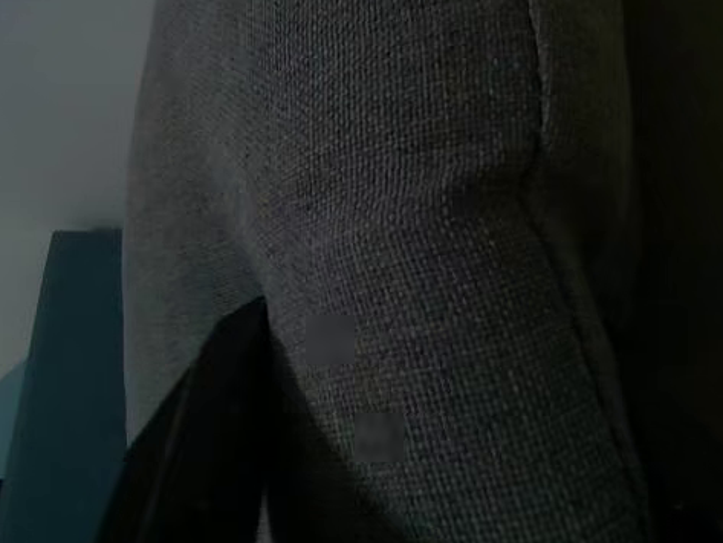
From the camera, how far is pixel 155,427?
7.6 cm
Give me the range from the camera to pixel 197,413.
7.6 cm
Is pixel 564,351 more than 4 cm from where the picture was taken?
yes
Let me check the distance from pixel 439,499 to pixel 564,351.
2.1 cm
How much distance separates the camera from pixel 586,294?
7.5 cm
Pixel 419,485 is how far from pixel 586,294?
3.0 cm
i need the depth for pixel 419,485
7.0 cm
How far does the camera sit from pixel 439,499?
6.9 cm
